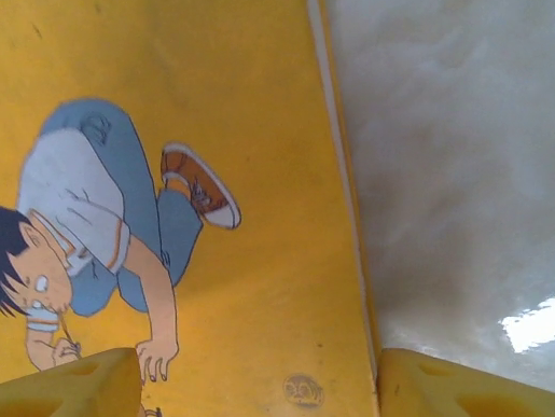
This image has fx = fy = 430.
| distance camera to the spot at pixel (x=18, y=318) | 5 inches |
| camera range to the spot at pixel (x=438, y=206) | 4 inches |
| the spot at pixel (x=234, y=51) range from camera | 4 inches |
